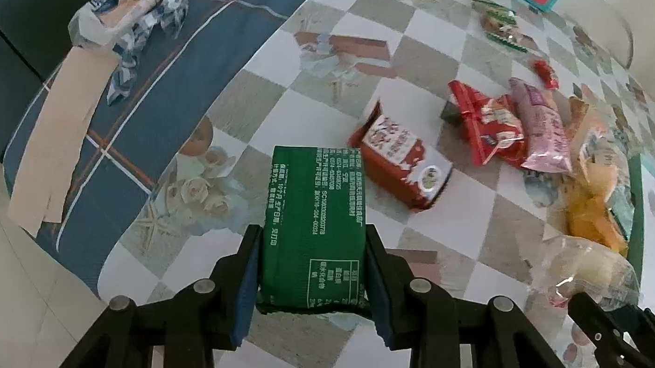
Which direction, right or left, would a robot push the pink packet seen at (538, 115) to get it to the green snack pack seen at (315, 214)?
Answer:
Left.
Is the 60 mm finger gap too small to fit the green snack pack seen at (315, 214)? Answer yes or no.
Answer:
No.
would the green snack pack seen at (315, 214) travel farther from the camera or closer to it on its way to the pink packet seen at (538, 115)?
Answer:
Farther.
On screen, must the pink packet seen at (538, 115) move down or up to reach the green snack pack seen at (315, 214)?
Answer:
Down.
